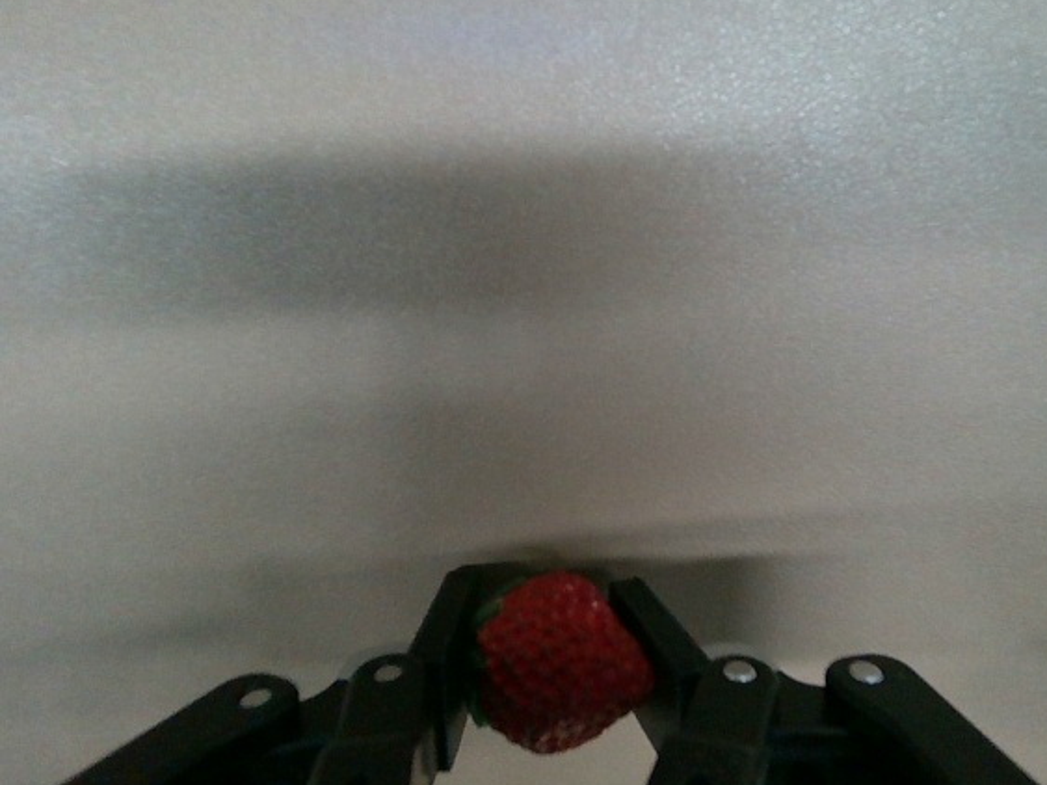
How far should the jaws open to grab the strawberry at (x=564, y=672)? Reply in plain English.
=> Roughly 31 mm.
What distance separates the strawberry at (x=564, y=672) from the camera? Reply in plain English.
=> It's 126 mm away.
